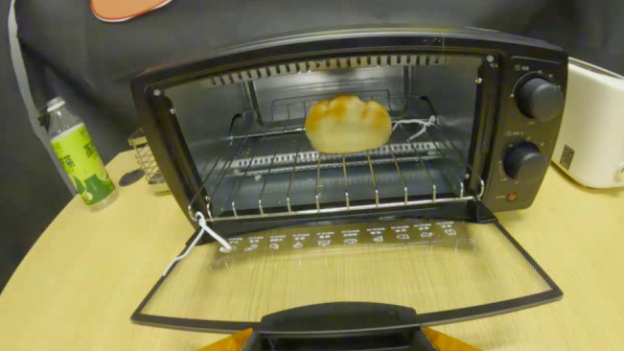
Query: Is the black toaster oven at pixel <523, 122> less than 26 cm from the camera?
[A] No
[B] Yes
Result: [B] Yes
Query: What's the depth of the spot at pixel <344, 235> in this frame?
[A] 28.5 cm
[B] 48.5 cm
Result: [A] 28.5 cm
Query: How far is the green-labelled bottle at pixel <77, 155> located from the black toaster oven at pixel <523, 122>?
[A] 91.1 cm
[B] 29.2 cm
[C] 51.6 cm
Result: [C] 51.6 cm
